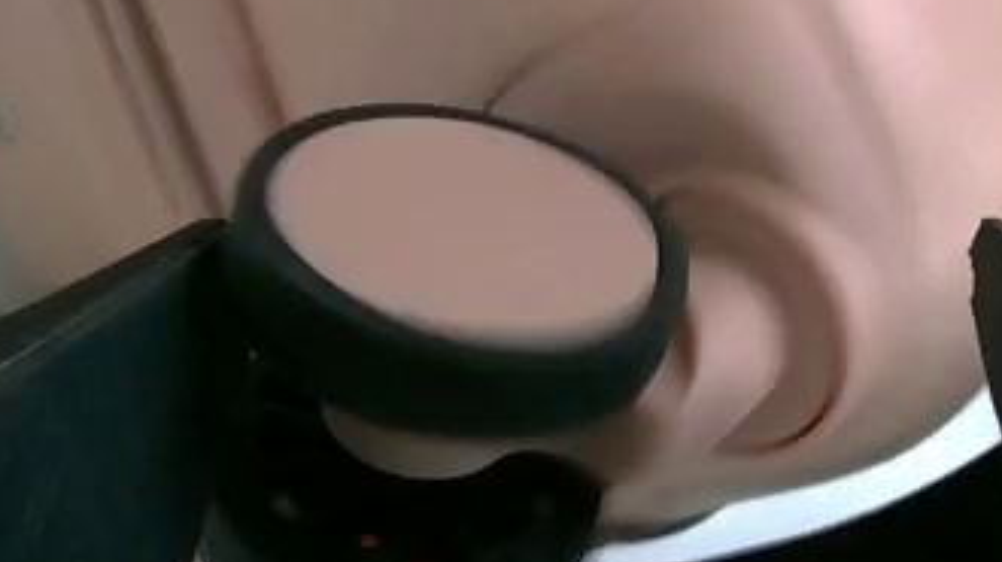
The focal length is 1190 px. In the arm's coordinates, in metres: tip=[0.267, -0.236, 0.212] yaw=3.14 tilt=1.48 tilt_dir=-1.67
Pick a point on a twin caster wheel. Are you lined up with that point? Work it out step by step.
Twin caster wheel: at (453, 293)
Where the gripper would land if lowered vertically: (614, 243)
Error right in the picture ≈ -0.022 m
Error up in the picture ≈ -0.013 m
Picture right, in the arm's axes = (cos(yaw), sin(yaw)) = (cos(3.14), sin(3.14)) = (-1.000, 0.002)
Picture up, in the arm's axes = (-sin(yaw), cos(yaw)) = (-0.002, -1.000)
Move = error right × picture right + error up × picture up = -0.022 × (-1.000, 0.002) + (-0.013) × (-0.002, -1.000) = (0.022, 0.013) m
Goal = tip + move = (0.267, -0.236) + (0.022, 0.013) = (0.289, -0.223) m
Distance to move = √(0.022² + 0.013²) = 0.026 m
Lined up (within 0.02 m)? 0.026 ≥ 0.02, so no
